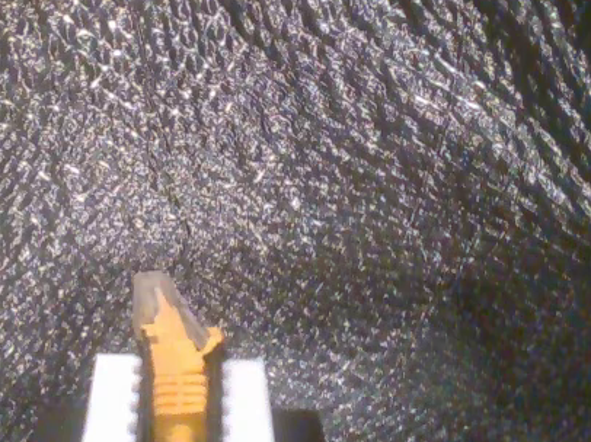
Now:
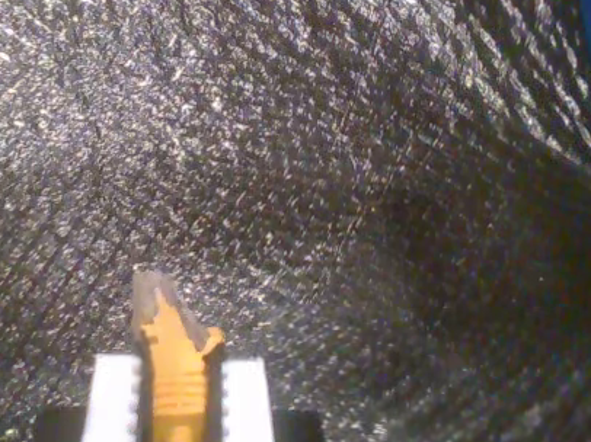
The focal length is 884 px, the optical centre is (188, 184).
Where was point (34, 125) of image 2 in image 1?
[131, 225]
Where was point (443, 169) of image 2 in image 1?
[510, 260]
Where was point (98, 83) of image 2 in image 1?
[188, 186]
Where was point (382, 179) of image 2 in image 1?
[452, 270]
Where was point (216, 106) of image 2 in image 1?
[294, 205]
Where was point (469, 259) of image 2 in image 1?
[539, 345]
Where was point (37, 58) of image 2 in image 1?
[133, 166]
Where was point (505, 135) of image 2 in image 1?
[569, 228]
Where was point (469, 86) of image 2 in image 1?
[532, 182]
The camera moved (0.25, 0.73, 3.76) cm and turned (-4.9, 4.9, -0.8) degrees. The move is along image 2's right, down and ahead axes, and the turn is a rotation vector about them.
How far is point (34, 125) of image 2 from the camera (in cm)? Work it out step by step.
Same point in image 1: (131, 225)
Lens distortion: small
Corrected for the turn = (131, 225) rotated by (4.9, -4.9, 0.8) degrees = (54, 148)
Disparity in y = 148 − 125 = 23 px
Pixels from centre = 148 − 184 = -36 px
Depth = (focal length × move down − pixels from centre × move ahead) / disparity = (884 × 0.73 − (-36) × 3.76) / 23 = (645.32 − (-135.36)) / 23 = 780.68 / 23 = 33.9 cm
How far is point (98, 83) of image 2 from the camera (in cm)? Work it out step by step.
Same point in image 1: (188, 186)
Lens distortion: small
Corrected for the turn = (188, 186) rotated by (4.9, -4.9, 0.8) degrees = (113, 110)
Disparity in y = 110 − 83 = 27 px
Pixels from centre = 110 − 184 = -74 px
Depth = (focal length × move down − pixels from centre × move ahead) / disparity = (884 × 0.73 − (-74) × 3.76) / 27 = (645.32 − (-278.24)) / 27 = 923.56 / 27 = 34.2 cm
